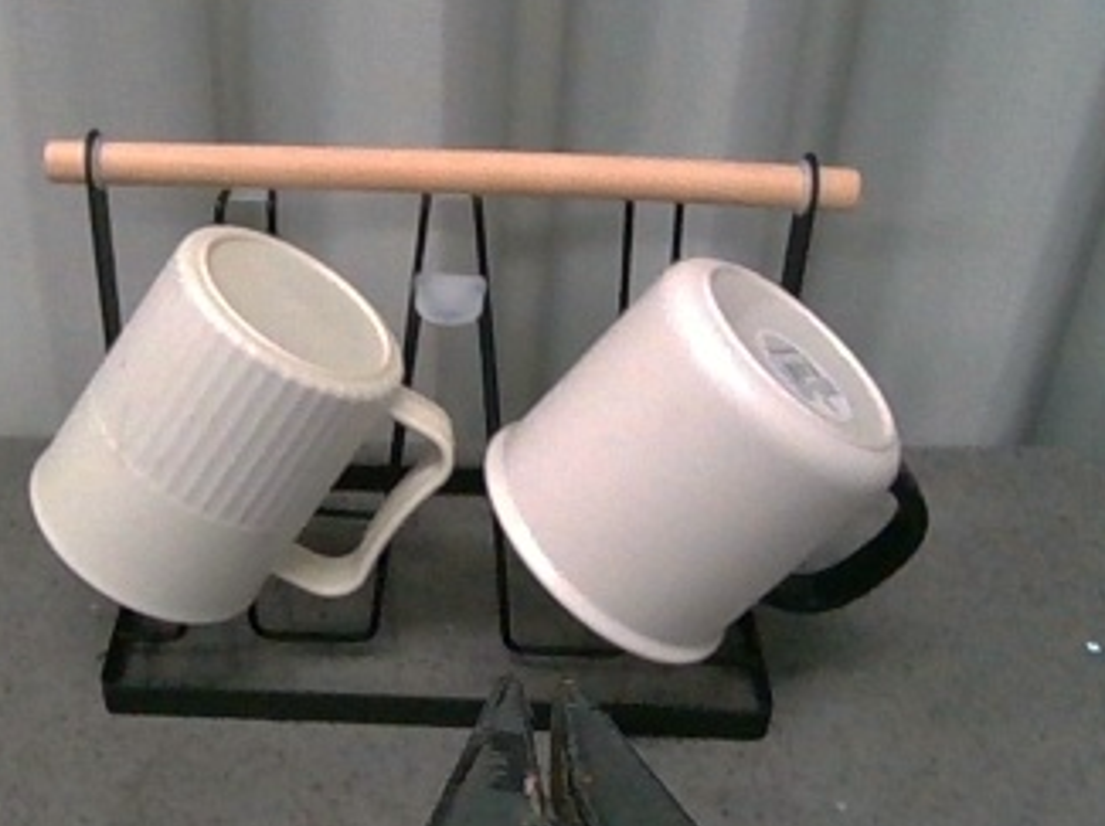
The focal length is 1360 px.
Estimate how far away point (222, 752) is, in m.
0.45
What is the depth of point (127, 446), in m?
0.39
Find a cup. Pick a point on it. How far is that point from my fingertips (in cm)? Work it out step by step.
Where the fingertips would meet: at (500, 711), depth ≈ 10.0 cm
Cup: at (249, 372), depth ≈ 36.6 cm
Ahead = object depth - fingertip depth = 36.6 - 10.0 = 26.6 cm
Right of the fingertips ≈ -4.7 cm
Down from the fingertips ≈ -3.2 cm
Distance = √(ahead² + right² + down²) = √(26.6² + (-4.7)² + (-3.2)²) = 27.2 cm
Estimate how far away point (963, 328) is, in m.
0.59
